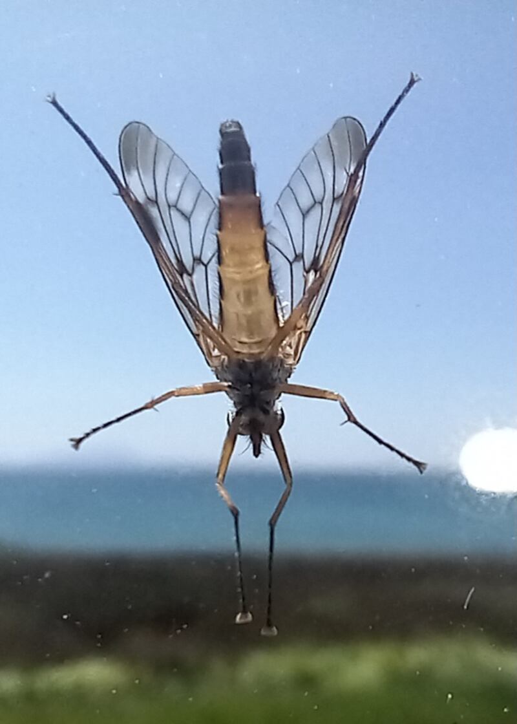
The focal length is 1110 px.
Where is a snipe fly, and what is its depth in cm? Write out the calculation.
Pixel: (247, 278)
Edges: (234, 121), (274, 634)
Size in pixels = √((274 − 234)² + (634 − 121)²) = 515 px
True size ≈ 2.0 cm
Depth = focal length × true size ÷ size in pixels = 1110 × 2.0 ÷ 515 = 4.3 cm
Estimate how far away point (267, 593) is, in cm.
4.4
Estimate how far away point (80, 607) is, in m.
0.05
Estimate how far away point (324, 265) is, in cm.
4.3
